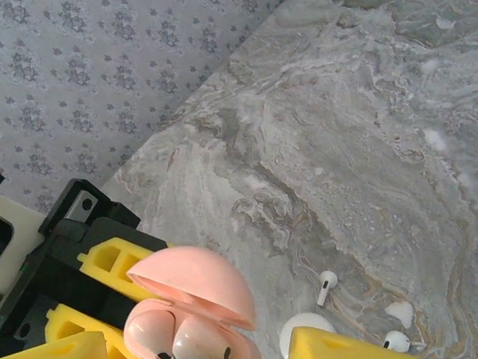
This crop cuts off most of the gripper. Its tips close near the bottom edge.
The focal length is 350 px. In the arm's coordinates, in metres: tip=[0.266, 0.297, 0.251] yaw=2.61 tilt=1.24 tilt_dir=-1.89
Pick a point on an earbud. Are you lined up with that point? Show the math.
Earbud: pixel (199, 345)
Where the gripper would land if it went straight down: (212, 354)
Gap right in the picture ≈ -0.003 m
Gap up in the picture ≈ 0.003 m
Picture right, in the arm's axes = (cos(yaw), sin(yaw)) = (cos(2.61), sin(2.61)) = (-0.862, 0.507)
Picture up, in the arm's axes = (-sin(yaw), cos(yaw)) = (-0.507, -0.862)
Move = gap right * picture right + gap up * picture up = -0.003 * (-0.862, 0.507) + 0.003 * (-0.507, -0.862) = (0.001, -0.004) m
New position = tip + move = (0.266, 0.297) + (0.001, -0.004) = (0.267, 0.293) m
Distance to move = sqrt(0.001^2 + (-0.004)^2) = 0.004 m
Lined up (within 0.02 m)? 0.004 < 0.02, so yes
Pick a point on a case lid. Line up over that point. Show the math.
Case lid: pixel (191, 276)
Where the gripper would land if it went straight down: (212, 354)
Gap right in the picture ≈ 0.001 m
Gap up in the picture ≈ 0.019 m
Picture right, in the arm's axes = (cos(yaw), sin(yaw)) = (cos(2.61), sin(2.61)) = (-0.862, 0.507)
Picture up, in the arm's axes = (-sin(yaw), cos(yaw)) = (-0.507, -0.862)
Move = gap right * picture right + gap up * picture up = 0.001 * (-0.862, 0.507) + 0.019 * (-0.507, -0.862) = (-0.010, -0.016) m
New position = tip + move = (0.266, 0.297) + (-0.010, -0.016) = (0.256, 0.281) m
Distance to move = sqrt((-0.010)^2 + (-0.016)^2) = 0.019 m
Lined up before moving (within 0.02 m)? 0.019 < 0.02, so yes
